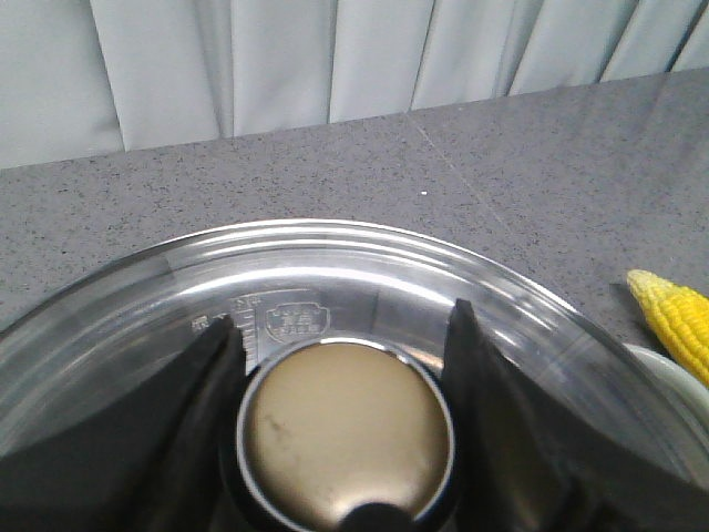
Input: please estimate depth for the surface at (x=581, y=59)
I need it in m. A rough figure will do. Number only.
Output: 0.63
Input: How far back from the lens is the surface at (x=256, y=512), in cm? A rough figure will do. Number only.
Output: 9
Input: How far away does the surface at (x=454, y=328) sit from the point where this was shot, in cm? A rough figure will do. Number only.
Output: 12
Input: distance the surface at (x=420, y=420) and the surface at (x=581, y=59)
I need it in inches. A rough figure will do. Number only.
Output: 25
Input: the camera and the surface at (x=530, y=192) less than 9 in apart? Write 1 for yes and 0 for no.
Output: 0
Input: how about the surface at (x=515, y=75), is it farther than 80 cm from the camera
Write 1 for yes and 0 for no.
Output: 0
